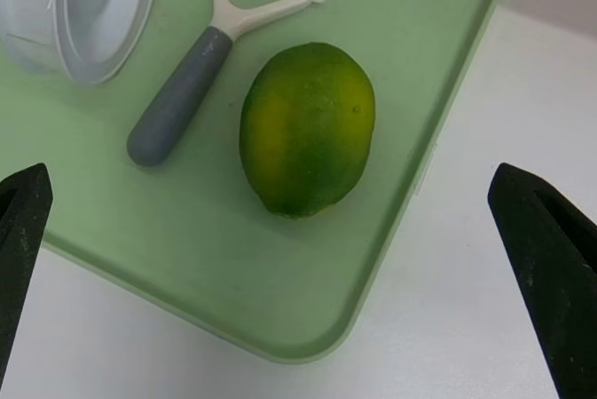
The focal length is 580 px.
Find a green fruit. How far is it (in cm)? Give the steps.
Position in the image: (310, 100)
Edges: (293, 218), (319, 43)
Size in pixels = √((319 - 293)² + (218 - 43)²) = 177 px
True size ≈ 8.2 cm
Depth = focal length × true size / size in pixels = 580 × 8.2 / 177 = 26.9 cm
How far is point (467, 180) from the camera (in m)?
0.303
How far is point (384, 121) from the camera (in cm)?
31.2
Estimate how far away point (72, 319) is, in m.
0.322
